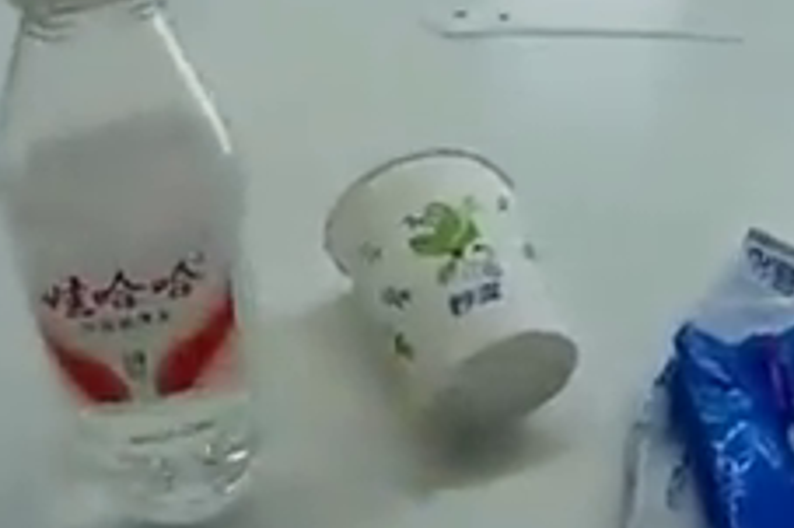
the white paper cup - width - 0.057 meters.
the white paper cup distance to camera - 0.227 meters.
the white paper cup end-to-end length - 0.096 meters.
